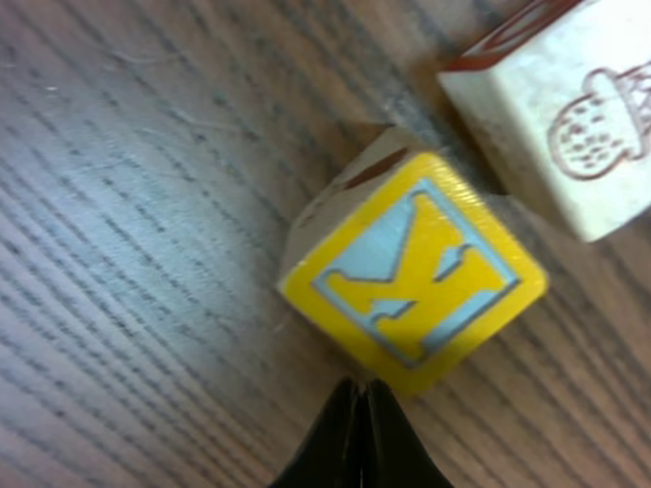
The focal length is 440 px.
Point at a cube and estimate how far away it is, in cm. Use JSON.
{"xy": [410, 275], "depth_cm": 6.4}
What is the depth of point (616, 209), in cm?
6.1
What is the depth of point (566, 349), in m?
0.106
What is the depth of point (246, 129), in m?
0.084
